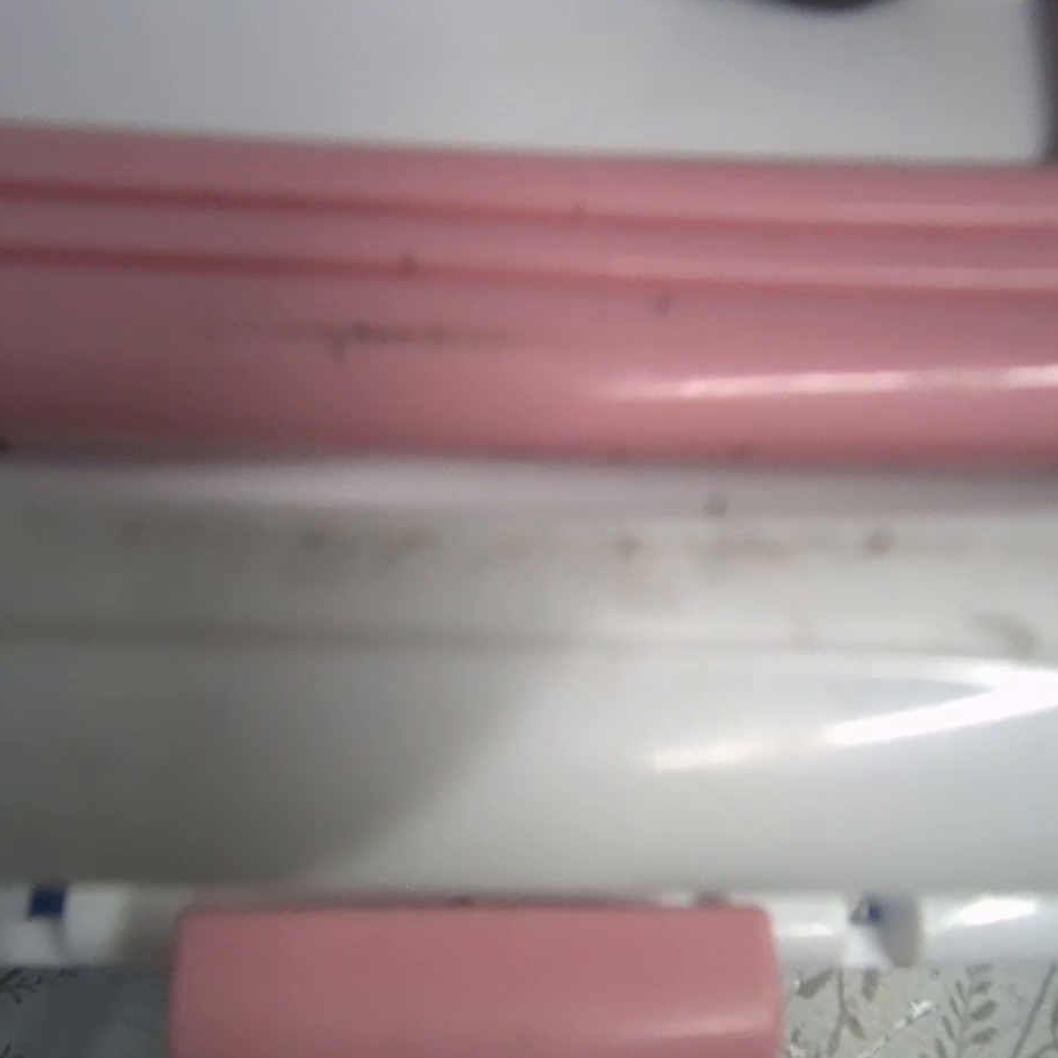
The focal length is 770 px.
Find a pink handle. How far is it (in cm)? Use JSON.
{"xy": [274, 1044], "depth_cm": 6.0}
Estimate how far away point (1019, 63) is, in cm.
5.8
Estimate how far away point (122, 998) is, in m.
0.15
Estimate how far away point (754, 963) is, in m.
0.06
